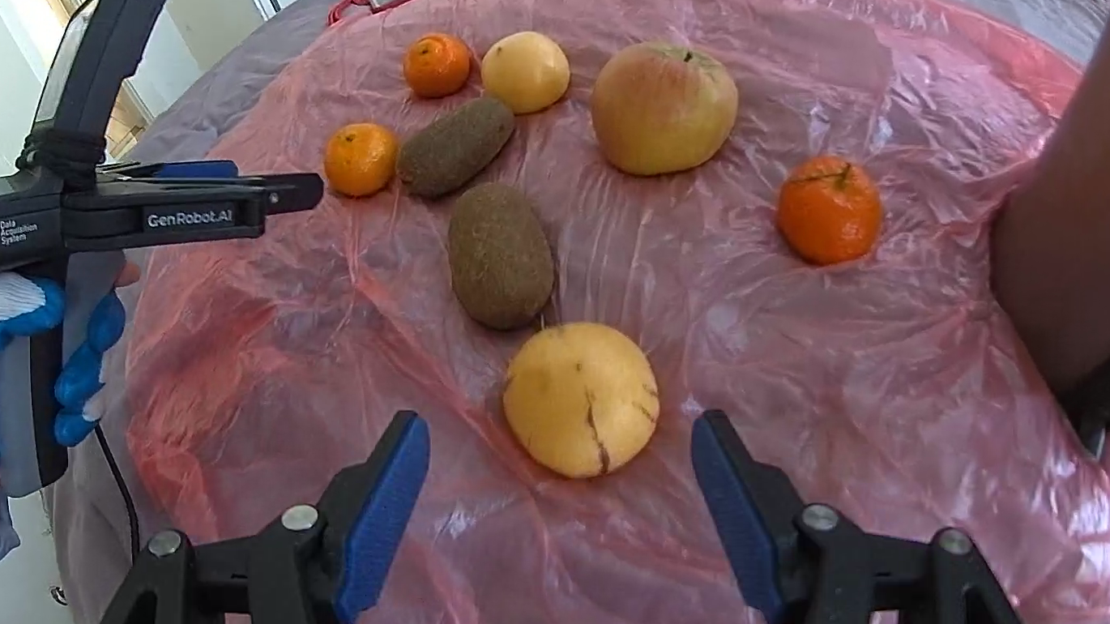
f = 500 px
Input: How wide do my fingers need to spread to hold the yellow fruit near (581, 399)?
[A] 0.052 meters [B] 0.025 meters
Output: [A]
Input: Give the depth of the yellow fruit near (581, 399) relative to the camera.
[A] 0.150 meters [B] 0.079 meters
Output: [A]
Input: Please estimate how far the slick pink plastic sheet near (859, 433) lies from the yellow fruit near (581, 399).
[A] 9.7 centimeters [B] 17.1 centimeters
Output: [A]
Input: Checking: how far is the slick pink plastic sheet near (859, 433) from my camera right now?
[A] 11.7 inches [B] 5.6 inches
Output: [B]
